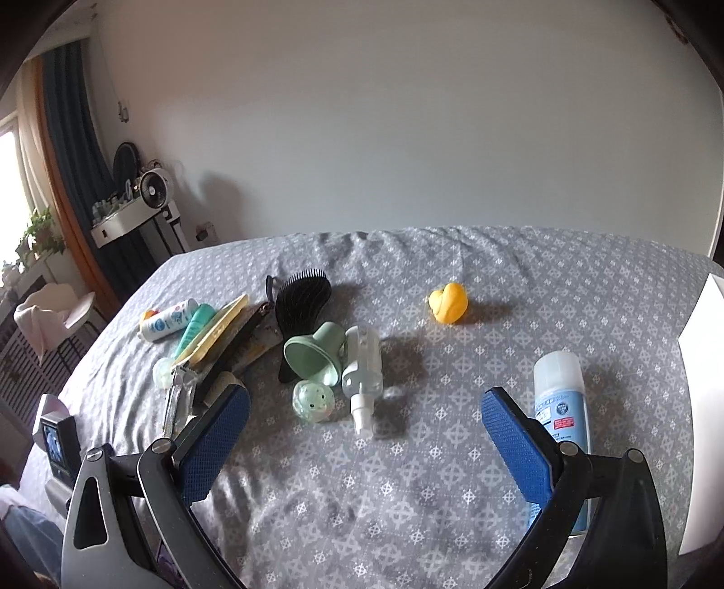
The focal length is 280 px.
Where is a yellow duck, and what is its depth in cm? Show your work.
Location: (448, 302)
Edges: (432, 313), (467, 295)
Apparent size = sqrt((467 - 432)^2 + (313 - 295)^2) = 39 px
True size ≈ 4.1 cm
Distance from the camera = focal length * true size / apparent size = 280 * 4.1 / 39 = 29.4 cm
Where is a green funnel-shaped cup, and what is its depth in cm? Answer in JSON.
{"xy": [314, 357], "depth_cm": 26.1}
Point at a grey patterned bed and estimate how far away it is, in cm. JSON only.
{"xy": [520, 281], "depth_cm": 31.1}
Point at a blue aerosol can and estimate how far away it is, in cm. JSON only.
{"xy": [560, 403], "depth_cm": 15.5}
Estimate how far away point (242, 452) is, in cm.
22.1
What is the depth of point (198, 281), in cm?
51.9
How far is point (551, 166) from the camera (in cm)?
69.4
